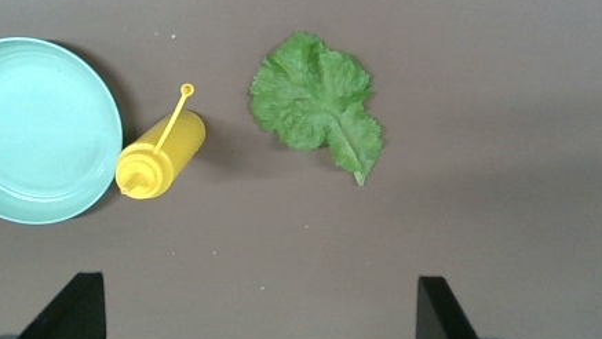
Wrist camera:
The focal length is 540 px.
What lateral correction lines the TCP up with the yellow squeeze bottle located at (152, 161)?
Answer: left: 103 mm
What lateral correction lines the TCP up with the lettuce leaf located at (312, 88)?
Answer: right: 26 mm
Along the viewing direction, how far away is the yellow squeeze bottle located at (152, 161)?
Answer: roughly 416 mm
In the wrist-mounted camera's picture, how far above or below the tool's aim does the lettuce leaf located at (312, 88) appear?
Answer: up: 21 mm
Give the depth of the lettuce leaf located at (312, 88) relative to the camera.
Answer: roughly 546 mm
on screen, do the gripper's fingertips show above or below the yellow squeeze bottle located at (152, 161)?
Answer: below
